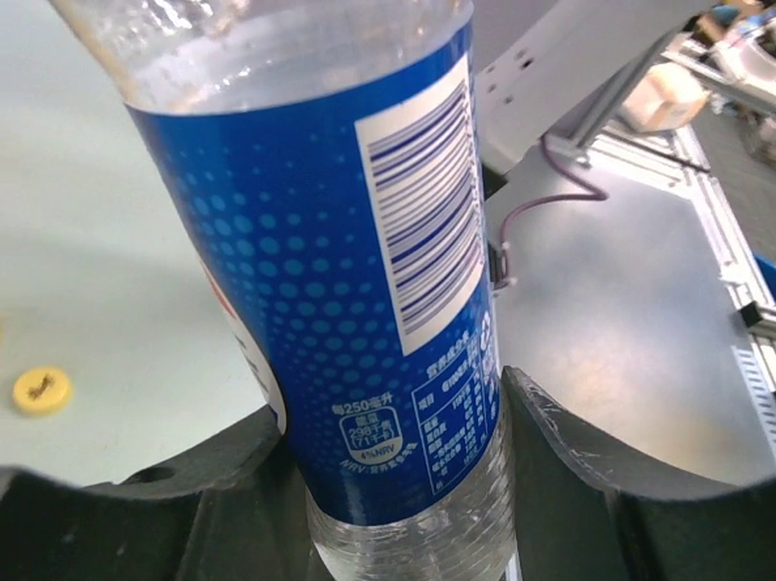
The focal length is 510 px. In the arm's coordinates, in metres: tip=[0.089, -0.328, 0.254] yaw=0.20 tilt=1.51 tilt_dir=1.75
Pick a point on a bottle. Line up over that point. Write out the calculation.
Bottle: at (306, 124)
Spot straight below the gripper: (293, 548)
Offset right in the image ≈ -0.044 m (measured parallel to the ground, though from here the point appears right of the landing spot)
Offset up in the image ≈ -0.023 m (measured parallel to the ground, though from here the point appears above the landing spot)
Image right, in the arm's axes = (cos(yaw), sin(yaw)) = (cos(0.20), sin(0.20)) = (0.980, 0.199)
Image up, in the arm's axes = (-sin(yaw), cos(yaw)) = (-0.199, 0.980)
Move = offset right × image right + offset up × image up = -0.044 × (0.980, 0.199) + (-0.023) × (-0.199, 0.980) = (-0.039, -0.031) m
Goal = tip + move = (0.089, -0.328) + (-0.039, -0.031) = (0.050, -0.359) m
Length of the move = √((-0.039)² + (-0.031)²) = 0.050 m
Lined up before moving (within 0.02 m)? 0.050 ≥ 0.02, so no
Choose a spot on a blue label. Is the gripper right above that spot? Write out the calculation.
Blue label: at (329, 209)
Spot straight below the gripper: (293, 548)
Offset right in the image ≈ -0.040 m (measured parallel to the ground, though from here the point appears right of the landing spot)
Offset up in the image ≈ -0.026 m (measured parallel to the ground, though from here the point appears above the landing spot)
Image right, in the arm's axes = (cos(yaw), sin(yaw)) = (cos(0.20), sin(0.20)) = (0.980, 0.199)
Image up, in the arm's axes = (-sin(yaw), cos(yaw)) = (-0.199, 0.980)
Move = offset right × image right + offset up × image up = -0.040 × (0.980, 0.199) + (-0.026) × (-0.199, 0.980) = (-0.034, -0.033) m
Goal = tip + move = (0.089, -0.328) + (-0.034, -0.033) = (0.055, -0.361) m
Length of the move = √((-0.034)² + (-0.033)²) = 0.047 m
Lined up (within 0.02 m)? 0.047 ≥ 0.02, so no
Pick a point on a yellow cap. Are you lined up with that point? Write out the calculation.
Yellow cap: at (42, 391)
Spot straight below the gripper: (293, 548)
Offset right in the image ≈ -0.175 m
Offset up in the image ≈ 0.080 m
Image right, in the arm's axes = (cos(yaw), sin(yaw)) = (cos(0.20), sin(0.20)) = (0.980, 0.199)
Image up, in the arm's axes = (-sin(yaw), cos(yaw)) = (-0.199, 0.980)
Move = offset right × image right + offset up × image up = -0.175 × (0.980, 0.199) + 0.080 × (-0.199, 0.980) = (-0.187, 0.044) m
Goal = tip + move = (0.089, -0.328) + (-0.187, 0.044) = (-0.098, -0.284) m
Length of the move = √((-0.187)² + 0.044²) = 0.192 m
Lined up (within 0.02 m)? 0.192 ≥ 0.02, so no
